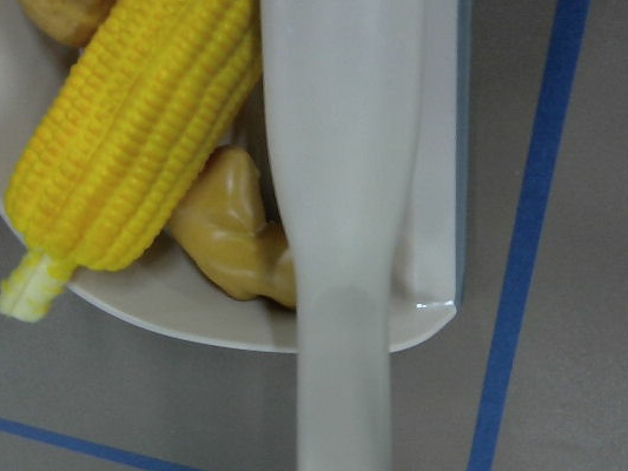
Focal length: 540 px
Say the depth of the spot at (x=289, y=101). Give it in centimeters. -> 12.4 cm
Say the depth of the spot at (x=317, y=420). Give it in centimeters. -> 12.8 cm
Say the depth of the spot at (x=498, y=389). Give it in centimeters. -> 23.6 cm
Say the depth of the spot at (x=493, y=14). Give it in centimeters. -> 18.8 cm
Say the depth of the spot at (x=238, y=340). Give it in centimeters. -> 19.9 cm
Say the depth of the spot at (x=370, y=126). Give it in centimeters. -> 12.1 cm
